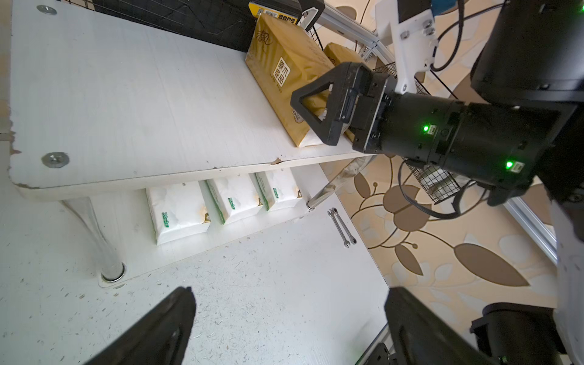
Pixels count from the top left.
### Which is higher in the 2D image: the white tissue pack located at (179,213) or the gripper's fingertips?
In the 2D image, the white tissue pack located at (179,213) appears higher than the gripper's fingertips.

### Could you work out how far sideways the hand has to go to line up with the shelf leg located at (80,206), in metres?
Roughly 0.164 m to the left for the shelf leg located at (80,206).

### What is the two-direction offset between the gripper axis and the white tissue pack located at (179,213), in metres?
To center the white tissue pack located at (179,213) on the tool axis, the gripper moves 0.201 m to the left and 0.125 m down.

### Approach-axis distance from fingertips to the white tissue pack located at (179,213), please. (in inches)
9.5 in forward.

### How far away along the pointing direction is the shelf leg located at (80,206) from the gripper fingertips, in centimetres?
7.1 cm from the fingertips.

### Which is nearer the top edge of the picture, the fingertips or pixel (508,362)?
The fingertips are closer to the top edge than pixel (508,362).

